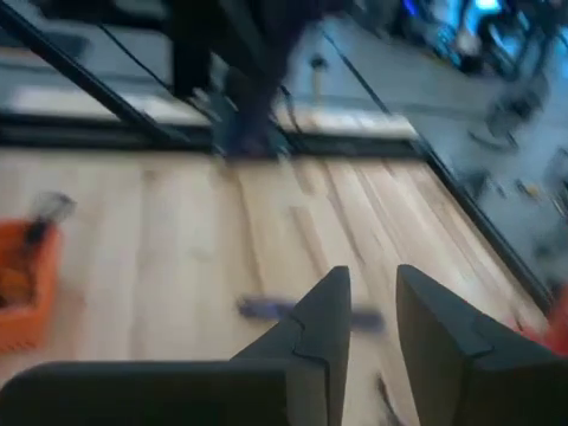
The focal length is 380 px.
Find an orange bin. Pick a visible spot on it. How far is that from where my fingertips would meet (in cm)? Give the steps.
Where the fingertips would meet: pixel (376, 281), depth ≈ 10.9 cm
Orange bin: pixel (5, 329), depth ≈ 30.7 cm
Ahead = object depth − fingertip depth = 30.7 − 10.9 = 19.8 cm
Right of the fingertips ≈ -28.0 cm
Down from the fingertips ≈ 7.3 cm
Distance = √(ahead² + right² + down²) = √(19.8² + (-28.0)² + 7.3²) = 35.1 cm
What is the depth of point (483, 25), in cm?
451.9
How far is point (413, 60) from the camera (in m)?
4.421
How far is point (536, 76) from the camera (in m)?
2.927
